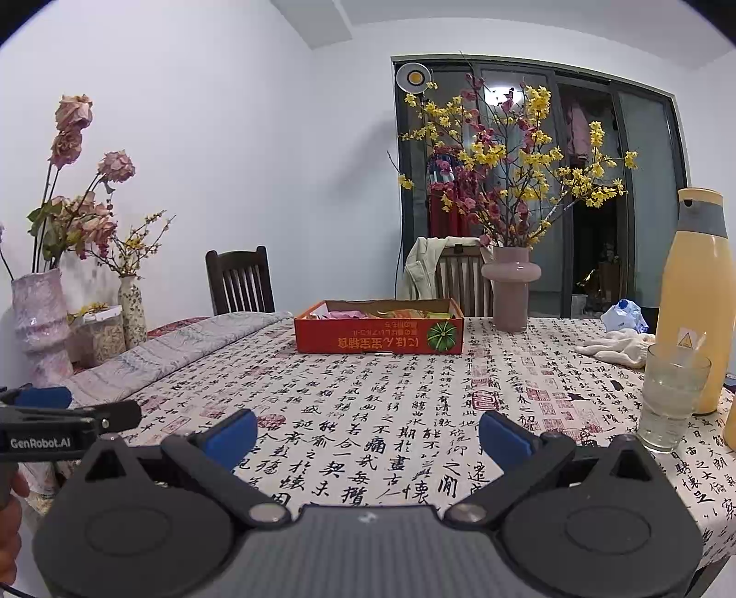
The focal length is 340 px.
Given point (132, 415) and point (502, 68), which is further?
point (502, 68)

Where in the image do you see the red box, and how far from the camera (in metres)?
(380, 338), 0.643 metres

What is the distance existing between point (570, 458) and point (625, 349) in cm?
60.2

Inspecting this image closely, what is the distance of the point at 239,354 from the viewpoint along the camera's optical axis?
26.69 inches

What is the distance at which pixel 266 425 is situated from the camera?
0.401m

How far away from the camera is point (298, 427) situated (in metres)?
0.395

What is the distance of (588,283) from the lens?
3.418 meters

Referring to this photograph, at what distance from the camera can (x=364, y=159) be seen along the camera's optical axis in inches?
81.65

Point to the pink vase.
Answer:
[511, 295]

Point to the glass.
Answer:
(674, 396)

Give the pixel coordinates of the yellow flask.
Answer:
[697,299]

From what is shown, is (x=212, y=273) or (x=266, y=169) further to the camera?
(x=266, y=169)

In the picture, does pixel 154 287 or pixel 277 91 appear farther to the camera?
pixel 277 91

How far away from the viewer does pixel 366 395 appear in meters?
0.480

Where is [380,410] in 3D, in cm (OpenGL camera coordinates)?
(1.4, -10.1, -43.3)

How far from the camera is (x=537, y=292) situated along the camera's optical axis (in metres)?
2.381

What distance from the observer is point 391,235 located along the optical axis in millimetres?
2167

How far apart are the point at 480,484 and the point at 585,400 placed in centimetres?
24.2

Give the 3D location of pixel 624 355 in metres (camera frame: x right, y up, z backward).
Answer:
(0.467, -0.042, -0.498)

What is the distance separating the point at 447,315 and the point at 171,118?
112.7 centimetres

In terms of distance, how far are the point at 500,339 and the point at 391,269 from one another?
156.4 centimetres

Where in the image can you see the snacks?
(382, 313)
